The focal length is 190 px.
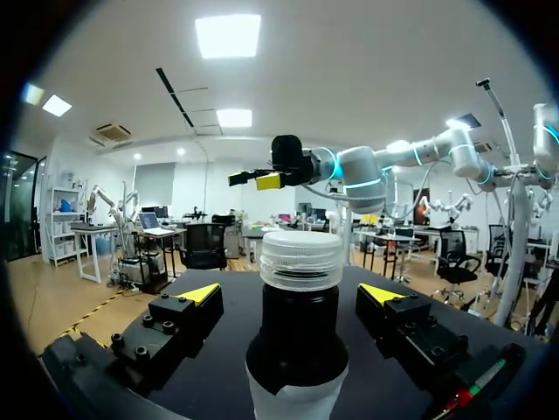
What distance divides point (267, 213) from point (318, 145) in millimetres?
1840

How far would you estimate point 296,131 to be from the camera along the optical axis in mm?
2905

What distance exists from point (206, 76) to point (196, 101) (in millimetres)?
544

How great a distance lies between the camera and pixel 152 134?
7.965 feet

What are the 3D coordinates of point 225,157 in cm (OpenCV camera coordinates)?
(-133.4, -131.6, 380.8)

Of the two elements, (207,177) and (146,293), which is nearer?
(146,293)

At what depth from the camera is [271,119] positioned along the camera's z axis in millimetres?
2508

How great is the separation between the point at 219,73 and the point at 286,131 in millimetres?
1671

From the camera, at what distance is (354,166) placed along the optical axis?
41.7 cm

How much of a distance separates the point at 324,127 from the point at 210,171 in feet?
8.78

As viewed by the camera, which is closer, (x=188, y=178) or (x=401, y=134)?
(x=401, y=134)

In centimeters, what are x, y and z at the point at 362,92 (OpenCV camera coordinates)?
(91.0, -147.1, 169.5)

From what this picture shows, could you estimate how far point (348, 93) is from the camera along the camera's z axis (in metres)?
1.76

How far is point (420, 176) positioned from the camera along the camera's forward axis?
169.64 inches

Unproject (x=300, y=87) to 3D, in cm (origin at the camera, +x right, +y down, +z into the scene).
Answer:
(15.9, -147.3, 173.4)

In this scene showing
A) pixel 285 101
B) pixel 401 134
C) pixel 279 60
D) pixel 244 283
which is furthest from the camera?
pixel 401 134

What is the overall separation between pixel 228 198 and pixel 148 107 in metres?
2.63

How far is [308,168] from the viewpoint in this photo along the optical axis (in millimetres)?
397

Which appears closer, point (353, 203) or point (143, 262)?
point (353, 203)

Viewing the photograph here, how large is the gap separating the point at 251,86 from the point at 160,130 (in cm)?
190.0

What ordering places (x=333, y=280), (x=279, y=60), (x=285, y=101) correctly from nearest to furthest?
(x=333, y=280), (x=279, y=60), (x=285, y=101)

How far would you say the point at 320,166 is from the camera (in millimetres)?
432

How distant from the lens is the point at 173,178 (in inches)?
148.55
